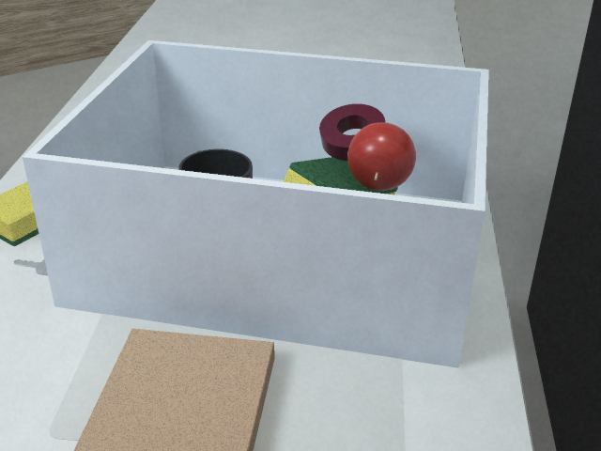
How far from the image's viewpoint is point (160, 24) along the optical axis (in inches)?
58.06

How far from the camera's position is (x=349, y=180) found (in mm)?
764

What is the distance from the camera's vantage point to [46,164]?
67.9 cm

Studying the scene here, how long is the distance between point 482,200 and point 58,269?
1.324ft

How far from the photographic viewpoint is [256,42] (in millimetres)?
1399

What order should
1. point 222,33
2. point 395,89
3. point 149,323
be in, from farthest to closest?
point 222,33, point 395,89, point 149,323

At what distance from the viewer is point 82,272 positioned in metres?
0.741

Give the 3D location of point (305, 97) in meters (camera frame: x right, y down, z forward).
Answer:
(0.006, -0.151, 0.912)

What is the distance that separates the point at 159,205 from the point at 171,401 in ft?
0.554

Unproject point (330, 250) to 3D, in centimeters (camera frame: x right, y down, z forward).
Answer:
(2.5, 2.1, 66.4)

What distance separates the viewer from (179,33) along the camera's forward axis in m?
1.437

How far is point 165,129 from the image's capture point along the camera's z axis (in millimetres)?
977

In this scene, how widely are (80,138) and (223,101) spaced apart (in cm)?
22.3

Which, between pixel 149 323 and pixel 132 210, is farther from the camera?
pixel 149 323

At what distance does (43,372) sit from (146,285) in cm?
12.0

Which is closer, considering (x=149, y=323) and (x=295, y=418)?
(x=295, y=418)

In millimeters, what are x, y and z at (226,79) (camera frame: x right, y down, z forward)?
(-88, -174, 921)

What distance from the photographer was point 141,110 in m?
0.908

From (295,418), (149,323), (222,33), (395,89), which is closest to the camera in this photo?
(295,418)

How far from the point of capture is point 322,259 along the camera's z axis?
67.2 centimetres

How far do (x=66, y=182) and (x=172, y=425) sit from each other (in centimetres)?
23.4

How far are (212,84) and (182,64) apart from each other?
0.139ft
